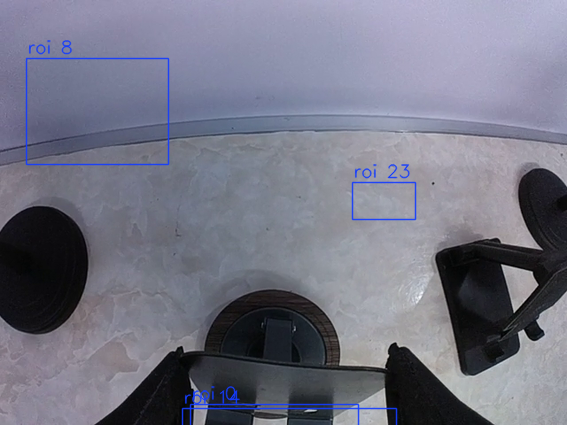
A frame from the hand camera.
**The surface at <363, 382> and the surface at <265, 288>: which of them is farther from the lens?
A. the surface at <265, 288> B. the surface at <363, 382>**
A

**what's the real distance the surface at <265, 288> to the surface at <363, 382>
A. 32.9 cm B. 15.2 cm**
B

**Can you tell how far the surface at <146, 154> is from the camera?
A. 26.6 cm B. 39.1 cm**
A

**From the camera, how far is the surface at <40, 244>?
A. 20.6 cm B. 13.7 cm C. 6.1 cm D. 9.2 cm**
A

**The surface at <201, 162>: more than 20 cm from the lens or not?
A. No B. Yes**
B

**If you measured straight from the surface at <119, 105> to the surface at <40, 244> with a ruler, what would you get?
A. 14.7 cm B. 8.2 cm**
A

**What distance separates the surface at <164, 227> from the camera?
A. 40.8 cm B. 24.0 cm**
B

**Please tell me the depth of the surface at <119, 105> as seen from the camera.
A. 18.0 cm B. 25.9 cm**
B

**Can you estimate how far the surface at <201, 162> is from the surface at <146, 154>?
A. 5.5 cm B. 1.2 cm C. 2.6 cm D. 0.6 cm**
A

